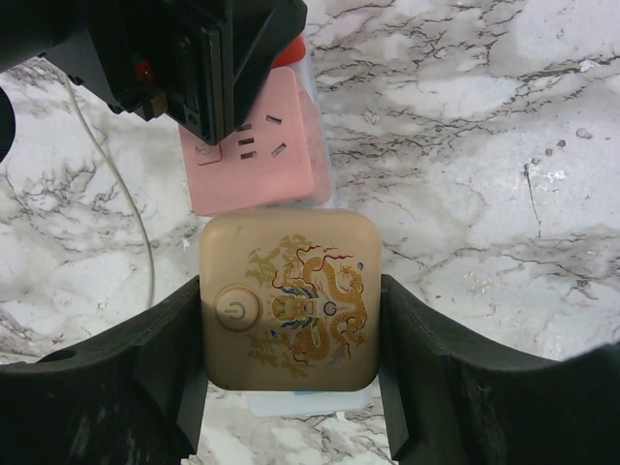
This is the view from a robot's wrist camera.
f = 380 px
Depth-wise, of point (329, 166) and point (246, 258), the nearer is point (246, 258).
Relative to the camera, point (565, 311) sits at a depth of 22.2 centimetres.
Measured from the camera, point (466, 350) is 7.4 centimetres away.
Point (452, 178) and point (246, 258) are 16.5 centimetres apart.
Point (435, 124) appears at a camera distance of 23.5 centimetres.
